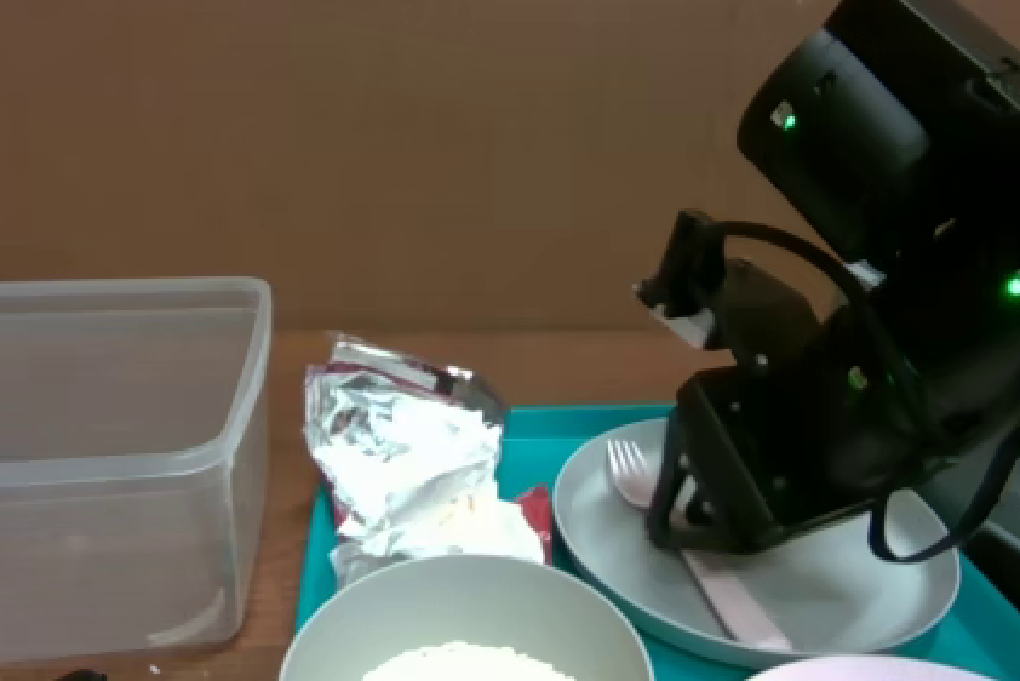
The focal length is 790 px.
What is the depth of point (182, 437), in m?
0.44
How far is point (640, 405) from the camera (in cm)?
48.6
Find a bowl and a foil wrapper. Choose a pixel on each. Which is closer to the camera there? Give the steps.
Bowl: at (476, 599), depth ≈ 30.3 cm
Foil wrapper: at (405, 418), depth ≈ 38.8 cm
Depths: 30.3 < 38.8
Closer: bowl
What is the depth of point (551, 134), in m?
0.56
